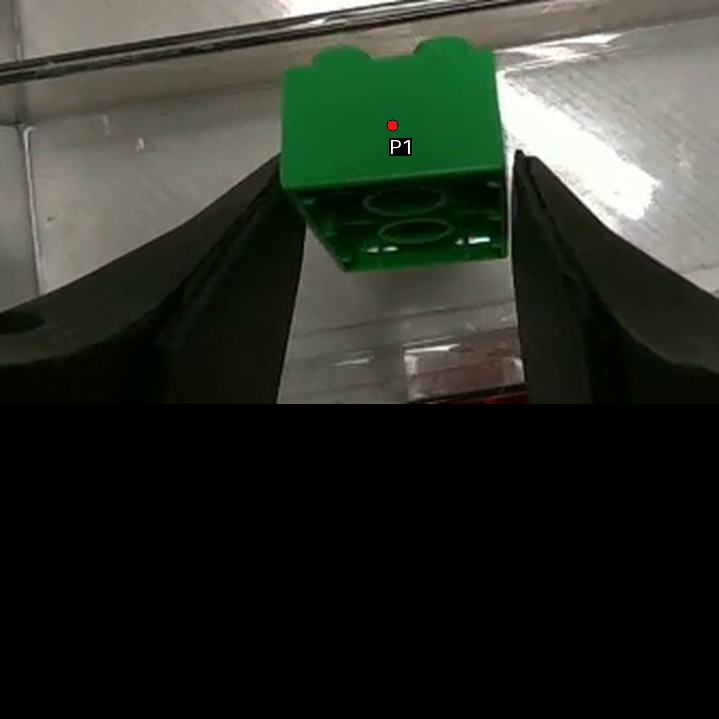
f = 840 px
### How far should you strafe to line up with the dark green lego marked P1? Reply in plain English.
Best guess: 0.001 metres to the left.

